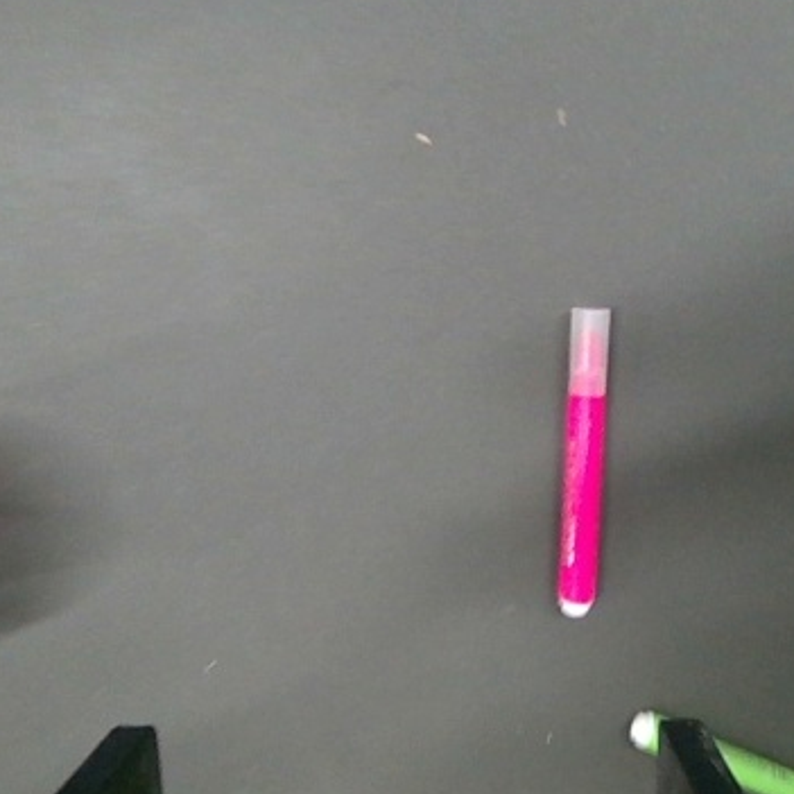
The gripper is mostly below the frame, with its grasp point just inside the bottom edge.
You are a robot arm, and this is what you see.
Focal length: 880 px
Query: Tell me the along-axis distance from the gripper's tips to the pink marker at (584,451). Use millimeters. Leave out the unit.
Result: 209
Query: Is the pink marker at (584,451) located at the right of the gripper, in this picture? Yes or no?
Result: yes
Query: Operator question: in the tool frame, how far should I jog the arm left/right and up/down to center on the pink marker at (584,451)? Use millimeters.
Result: right: 59, up: 44
